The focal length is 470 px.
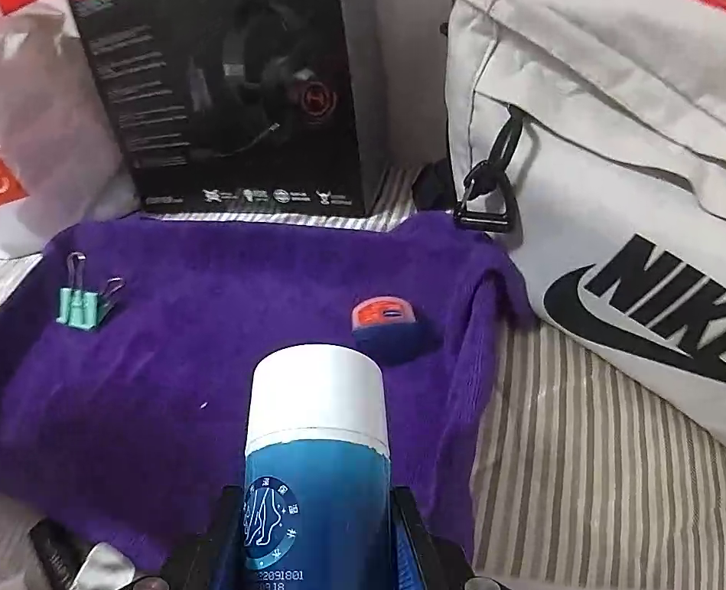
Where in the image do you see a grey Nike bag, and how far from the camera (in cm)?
(682, 227), 17.0 cm

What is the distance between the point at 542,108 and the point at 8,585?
1.188 ft

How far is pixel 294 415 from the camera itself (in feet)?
0.34

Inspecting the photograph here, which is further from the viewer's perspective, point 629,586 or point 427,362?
point 427,362

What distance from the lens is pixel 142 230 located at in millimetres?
322

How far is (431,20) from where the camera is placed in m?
0.33

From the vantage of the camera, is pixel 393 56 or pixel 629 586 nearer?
pixel 629 586

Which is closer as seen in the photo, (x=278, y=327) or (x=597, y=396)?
(x=597, y=396)

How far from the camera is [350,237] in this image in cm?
28.2

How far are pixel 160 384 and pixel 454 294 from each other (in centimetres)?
17.3

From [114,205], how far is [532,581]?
43.4 centimetres

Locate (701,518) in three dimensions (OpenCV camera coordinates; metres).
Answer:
(0.173, 0.099, 0.170)

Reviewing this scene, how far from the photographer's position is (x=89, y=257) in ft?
1.09

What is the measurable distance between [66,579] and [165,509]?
0.06m

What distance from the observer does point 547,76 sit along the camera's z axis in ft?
0.66

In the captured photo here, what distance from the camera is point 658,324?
0.19m

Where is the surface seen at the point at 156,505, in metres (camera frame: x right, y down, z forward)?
(-0.099, 0.099, 0.193)

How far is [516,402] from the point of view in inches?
9.09
